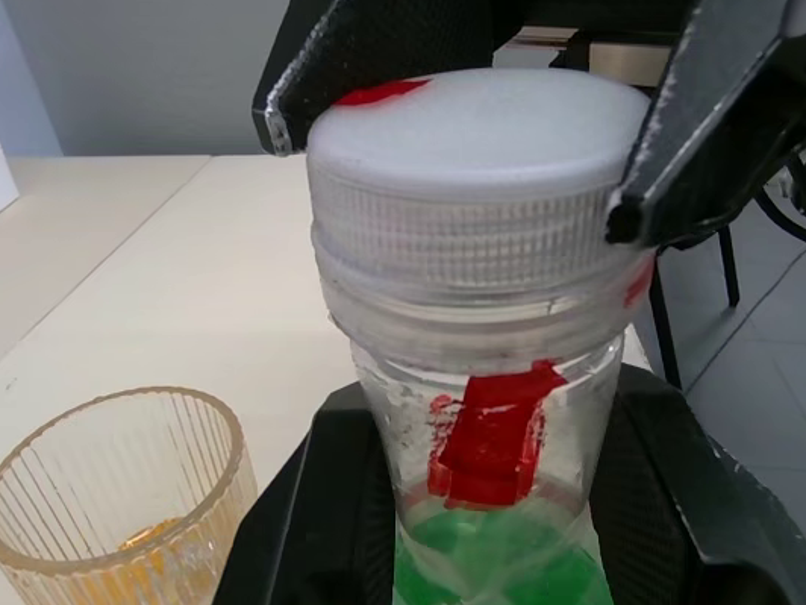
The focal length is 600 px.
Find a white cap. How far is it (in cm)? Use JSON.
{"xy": [462, 184], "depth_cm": 5.1}
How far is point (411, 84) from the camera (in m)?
0.063
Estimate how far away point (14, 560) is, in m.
0.151
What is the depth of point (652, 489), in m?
0.063
